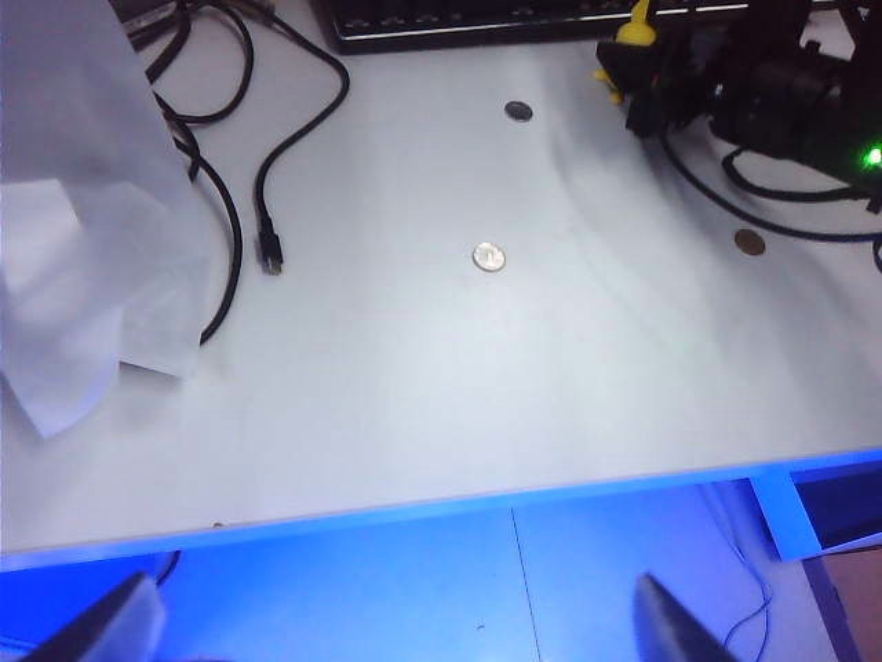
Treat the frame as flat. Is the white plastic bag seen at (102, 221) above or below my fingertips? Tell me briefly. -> In the frame, the white plastic bag seen at (102, 221) is above the fingertips.
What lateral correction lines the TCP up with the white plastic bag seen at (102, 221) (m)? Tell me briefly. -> Around 0.154 metres to the left.
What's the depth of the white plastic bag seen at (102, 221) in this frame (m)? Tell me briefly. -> Around 0.289 metres.
